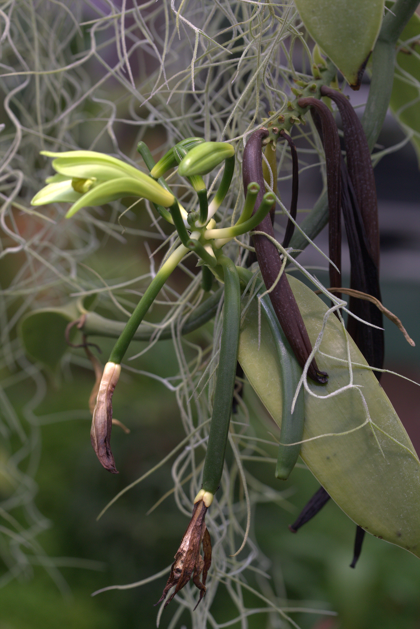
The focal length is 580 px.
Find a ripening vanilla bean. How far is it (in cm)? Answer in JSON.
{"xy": [366, 231], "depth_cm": 29.5}
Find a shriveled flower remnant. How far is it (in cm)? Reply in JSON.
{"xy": [192, 552], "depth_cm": 23.7}
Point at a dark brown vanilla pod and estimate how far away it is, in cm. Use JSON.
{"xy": [274, 265], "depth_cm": 26.0}
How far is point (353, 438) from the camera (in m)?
0.257
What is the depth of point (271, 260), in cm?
26.0
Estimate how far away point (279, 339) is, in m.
0.264
